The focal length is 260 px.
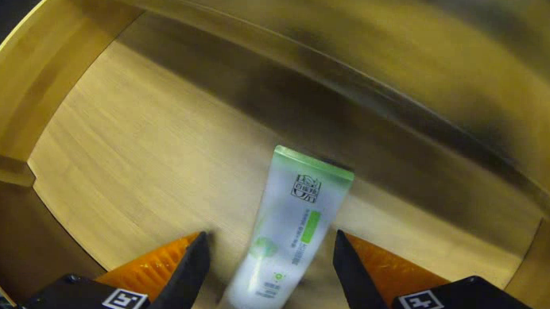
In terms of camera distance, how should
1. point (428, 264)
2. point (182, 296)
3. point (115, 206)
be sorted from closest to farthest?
point (182, 296), point (428, 264), point (115, 206)

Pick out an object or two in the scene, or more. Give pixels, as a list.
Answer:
- brown wooden counter (361, 8)
- open wooden drawer (26, 79)

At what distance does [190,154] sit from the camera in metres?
0.185

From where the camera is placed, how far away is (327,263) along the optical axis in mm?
162

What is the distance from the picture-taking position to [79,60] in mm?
193

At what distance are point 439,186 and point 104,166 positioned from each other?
267mm

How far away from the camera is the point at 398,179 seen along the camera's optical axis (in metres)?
0.171

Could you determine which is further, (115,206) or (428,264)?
(115,206)

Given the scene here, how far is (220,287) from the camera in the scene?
162mm

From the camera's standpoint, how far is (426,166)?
17.1 centimetres

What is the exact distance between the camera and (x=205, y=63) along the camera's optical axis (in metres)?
0.203

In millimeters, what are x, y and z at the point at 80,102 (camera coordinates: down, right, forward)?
(-55, -196, 203)

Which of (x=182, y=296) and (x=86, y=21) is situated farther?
(x=86, y=21)

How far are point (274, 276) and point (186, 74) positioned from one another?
0.188 metres

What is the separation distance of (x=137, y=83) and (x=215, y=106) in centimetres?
8.4

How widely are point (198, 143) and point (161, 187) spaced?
4.7 centimetres

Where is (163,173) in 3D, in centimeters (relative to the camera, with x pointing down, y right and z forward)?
(1.7, -8.3, 18.3)

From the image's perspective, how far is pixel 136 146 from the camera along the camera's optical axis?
0.619ft
